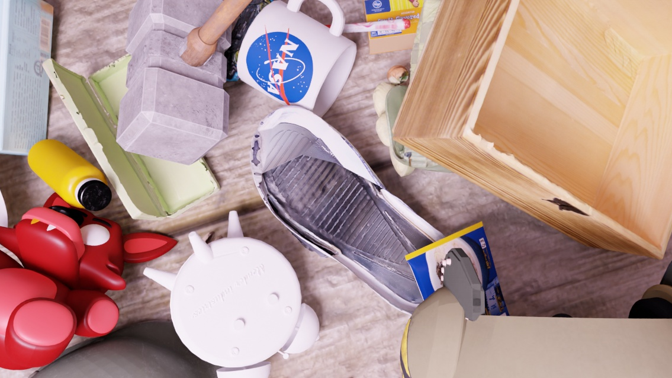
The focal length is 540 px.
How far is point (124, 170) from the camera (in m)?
0.533
